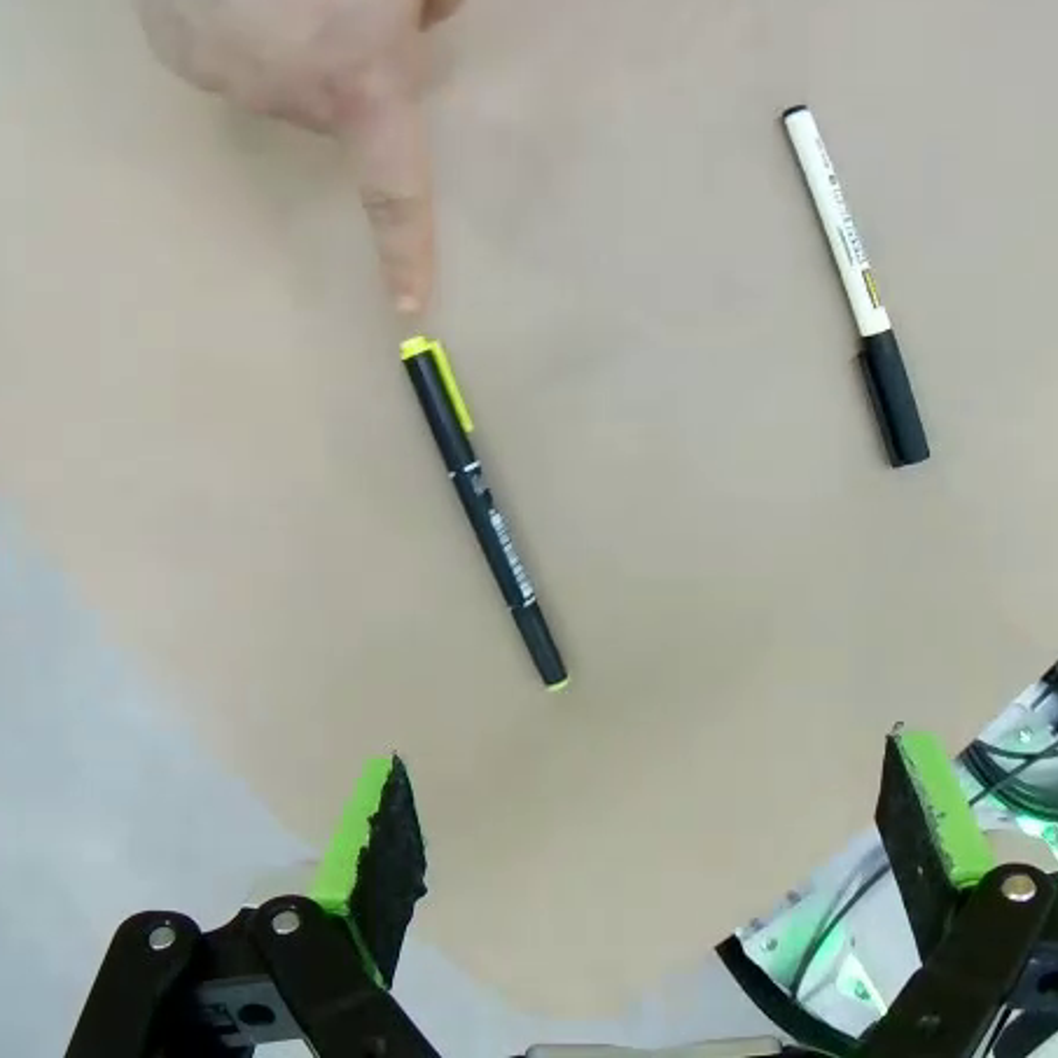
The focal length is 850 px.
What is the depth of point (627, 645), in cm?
30.9
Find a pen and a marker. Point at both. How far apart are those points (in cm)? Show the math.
Pen: pixel (482, 512), depth ≈ 28.6 cm
Marker: pixel (853, 286), depth ≈ 29.0 cm
Offset in the image plane ≈ 15.4 cm
Depth offset = 29.0 − 28.6 = 0.4 cm
Total distance = √(offset in the image plane² + depth offset²) = √(15.4² + 0.4²) = 15.4 cm
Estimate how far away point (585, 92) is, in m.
0.278
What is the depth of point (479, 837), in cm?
31.4
